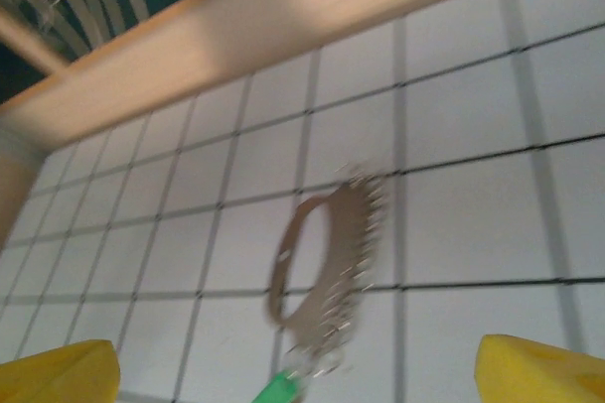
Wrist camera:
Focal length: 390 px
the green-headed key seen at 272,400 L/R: Left
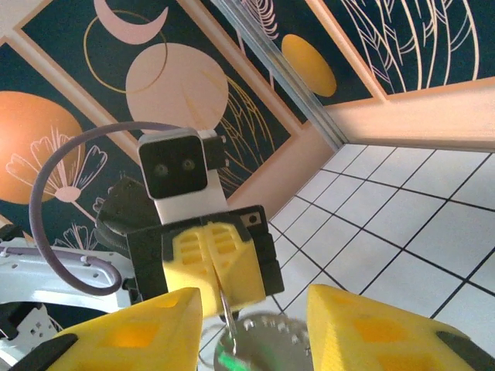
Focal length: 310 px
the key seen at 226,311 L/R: Left
